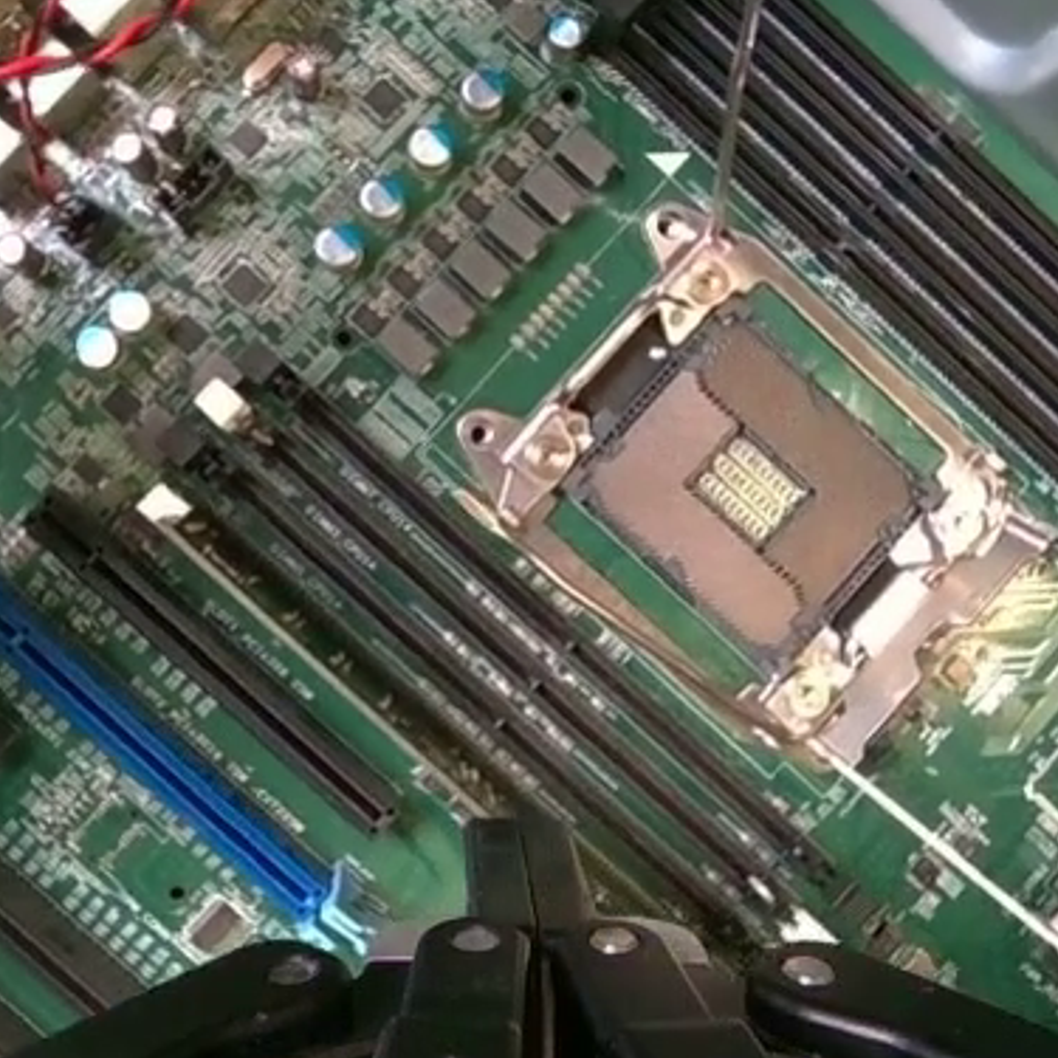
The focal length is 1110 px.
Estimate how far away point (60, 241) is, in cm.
21.8
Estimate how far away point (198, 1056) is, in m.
0.087
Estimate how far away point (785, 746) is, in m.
0.221
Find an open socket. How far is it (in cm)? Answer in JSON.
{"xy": [749, 472], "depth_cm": 22.4}
